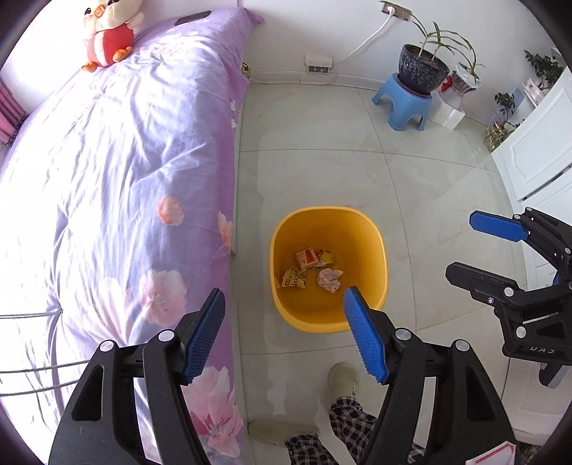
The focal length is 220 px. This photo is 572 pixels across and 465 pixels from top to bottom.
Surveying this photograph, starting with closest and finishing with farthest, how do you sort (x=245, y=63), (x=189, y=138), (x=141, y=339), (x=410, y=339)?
1. (x=410, y=339)
2. (x=141, y=339)
3. (x=189, y=138)
4. (x=245, y=63)

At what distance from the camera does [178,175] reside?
0.298 metres

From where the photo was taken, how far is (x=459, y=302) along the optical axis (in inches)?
27.58

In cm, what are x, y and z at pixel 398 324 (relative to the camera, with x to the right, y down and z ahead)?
(41.8, 32.8, 68.2)

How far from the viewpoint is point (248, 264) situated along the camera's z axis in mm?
740

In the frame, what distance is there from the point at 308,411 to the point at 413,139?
1.324 meters

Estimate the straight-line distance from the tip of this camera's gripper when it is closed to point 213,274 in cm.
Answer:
20.9

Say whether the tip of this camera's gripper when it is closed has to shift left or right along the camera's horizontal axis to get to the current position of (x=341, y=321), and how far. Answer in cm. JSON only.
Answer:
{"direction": "right", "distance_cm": 9.7}

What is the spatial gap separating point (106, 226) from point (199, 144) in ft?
0.677

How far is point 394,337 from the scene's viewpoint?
0.232 ft

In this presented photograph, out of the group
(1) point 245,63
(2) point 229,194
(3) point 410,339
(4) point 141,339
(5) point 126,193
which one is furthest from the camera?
(1) point 245,63

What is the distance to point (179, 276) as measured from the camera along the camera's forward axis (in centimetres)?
26.2

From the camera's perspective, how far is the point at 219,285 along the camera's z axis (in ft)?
1.036

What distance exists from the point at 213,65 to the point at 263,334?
30.99 inches

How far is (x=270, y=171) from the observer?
848 mm

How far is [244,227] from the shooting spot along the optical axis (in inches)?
30.60

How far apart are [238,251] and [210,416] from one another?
566mm

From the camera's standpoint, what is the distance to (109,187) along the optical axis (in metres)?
0.282

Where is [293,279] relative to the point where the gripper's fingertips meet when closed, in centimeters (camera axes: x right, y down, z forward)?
(2.2, 7.6, 40.9)

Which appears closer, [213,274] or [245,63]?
[213,274]

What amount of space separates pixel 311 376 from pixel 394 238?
591 millimetres

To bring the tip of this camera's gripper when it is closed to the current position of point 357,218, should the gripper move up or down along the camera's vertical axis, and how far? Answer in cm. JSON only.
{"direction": "up", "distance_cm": 6.7}

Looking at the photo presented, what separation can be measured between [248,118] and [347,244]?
78.6 centimetres

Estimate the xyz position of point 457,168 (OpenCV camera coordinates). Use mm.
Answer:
(968, -374, 907)

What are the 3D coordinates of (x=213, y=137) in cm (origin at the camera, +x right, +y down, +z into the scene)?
(-12.9, -17.7, 35.6)

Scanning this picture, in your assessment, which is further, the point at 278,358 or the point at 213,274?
the point at 278,358

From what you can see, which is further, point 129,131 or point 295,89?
point 295,89
